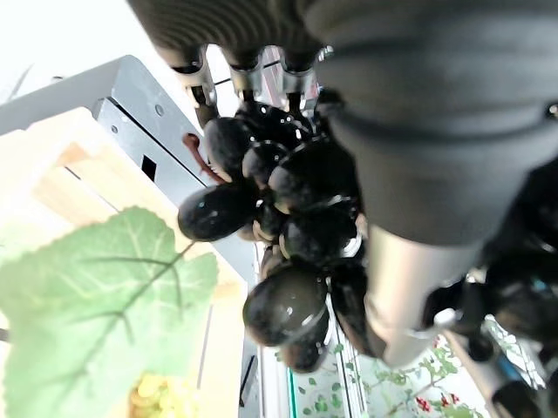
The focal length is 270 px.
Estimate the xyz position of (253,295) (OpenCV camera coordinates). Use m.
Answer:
(-0.011, 0.024, 0.092)

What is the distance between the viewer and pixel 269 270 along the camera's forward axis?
116 millimetres

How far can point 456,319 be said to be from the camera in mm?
70

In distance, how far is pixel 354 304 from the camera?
3.49 inches

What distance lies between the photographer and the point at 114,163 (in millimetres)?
244

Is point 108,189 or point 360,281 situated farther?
point 108,189

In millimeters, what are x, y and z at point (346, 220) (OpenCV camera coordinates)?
(25, -1, 112)

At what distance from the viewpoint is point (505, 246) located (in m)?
0.094

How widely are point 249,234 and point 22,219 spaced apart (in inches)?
9.98

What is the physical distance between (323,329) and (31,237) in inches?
11.36

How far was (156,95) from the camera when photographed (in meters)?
0.519

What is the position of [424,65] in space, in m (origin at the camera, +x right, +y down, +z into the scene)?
(0.021, -0.024, 0.041)

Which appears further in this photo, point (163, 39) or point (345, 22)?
point (163, 39)

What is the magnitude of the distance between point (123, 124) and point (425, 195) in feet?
1.629

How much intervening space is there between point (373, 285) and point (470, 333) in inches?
3.04

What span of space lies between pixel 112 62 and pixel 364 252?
1.848 ft

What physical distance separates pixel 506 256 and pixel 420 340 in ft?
0.165

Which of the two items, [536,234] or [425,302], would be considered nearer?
[425,302]

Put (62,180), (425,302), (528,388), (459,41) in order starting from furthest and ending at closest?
1. (62,180)
2. (528,388)
3. (425,302)
4. (459,41)

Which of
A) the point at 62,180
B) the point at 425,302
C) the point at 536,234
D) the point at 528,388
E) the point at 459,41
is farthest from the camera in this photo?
the point at 62,180

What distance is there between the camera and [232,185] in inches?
5.00

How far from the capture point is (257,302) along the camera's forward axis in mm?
89

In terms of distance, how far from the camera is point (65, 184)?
0.835 ft
